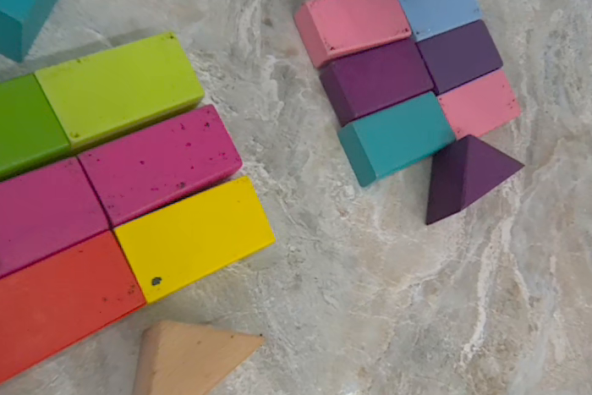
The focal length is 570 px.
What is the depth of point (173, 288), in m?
0.218
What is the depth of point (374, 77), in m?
0.293
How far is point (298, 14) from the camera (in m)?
0.290
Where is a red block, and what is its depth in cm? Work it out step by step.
Pixel: (21, 318)
Edge pixels: (21, 270), (61, 349)
Size in the image = √((61 − 21)² + (349 − 270)²) = 89 px
Physical size ≈ 2.9 cm
Depth = focal length × physical size / size in the image = 570 × 2.9 / 89 = 18.6 cm
